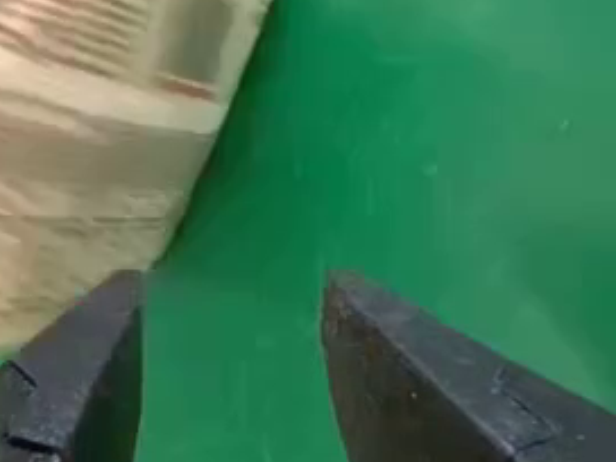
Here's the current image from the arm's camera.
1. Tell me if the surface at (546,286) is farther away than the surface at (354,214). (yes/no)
no
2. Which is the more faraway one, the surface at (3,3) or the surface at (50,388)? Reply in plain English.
The surface at (3,3) is the more distant one.
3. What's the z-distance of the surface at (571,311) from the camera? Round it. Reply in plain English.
Its depth is about 0.17 m.
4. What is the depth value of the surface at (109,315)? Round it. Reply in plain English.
Roughly 0.09 m from the viewpoint.
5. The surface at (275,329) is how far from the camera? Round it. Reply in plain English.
Roughly 0.22 m from the viewpoint.
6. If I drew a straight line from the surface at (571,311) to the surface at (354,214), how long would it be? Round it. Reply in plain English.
I get 0.06 m.
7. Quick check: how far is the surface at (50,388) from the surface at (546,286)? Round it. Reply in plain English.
~0.13 m
